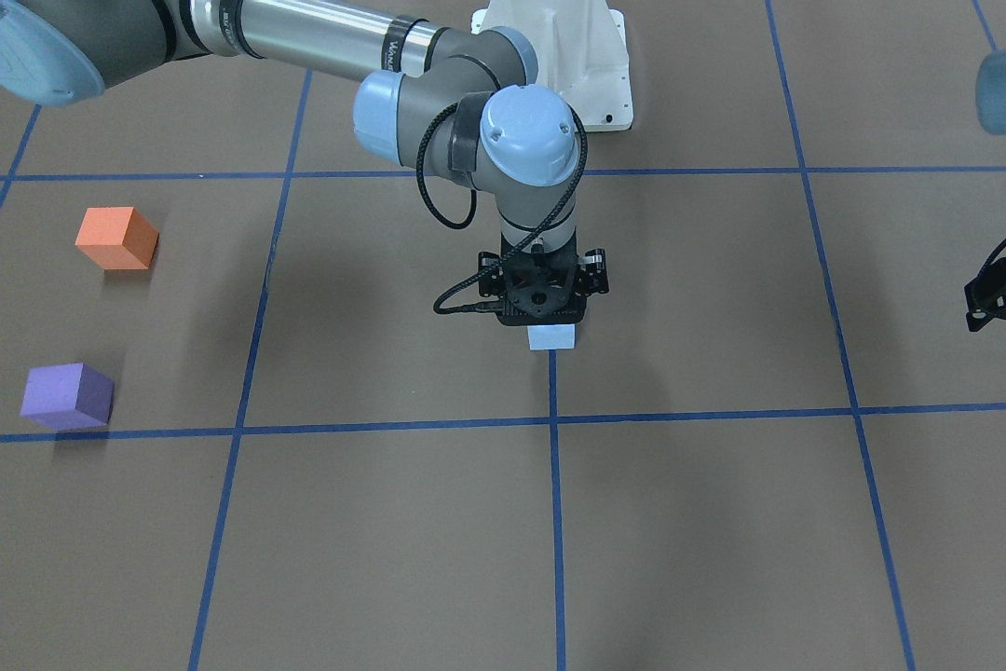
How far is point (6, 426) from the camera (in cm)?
79.1
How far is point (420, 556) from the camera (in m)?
0.756
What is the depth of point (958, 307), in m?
0.931
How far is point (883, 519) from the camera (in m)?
0.806
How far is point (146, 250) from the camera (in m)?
0.892
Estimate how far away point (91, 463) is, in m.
0.783
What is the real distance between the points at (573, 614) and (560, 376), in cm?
29.2
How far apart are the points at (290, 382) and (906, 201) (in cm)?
94.2
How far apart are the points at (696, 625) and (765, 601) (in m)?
0.087
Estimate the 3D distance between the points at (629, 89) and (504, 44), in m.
0.458
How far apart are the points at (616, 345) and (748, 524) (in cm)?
28.7
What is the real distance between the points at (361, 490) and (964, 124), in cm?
109.4
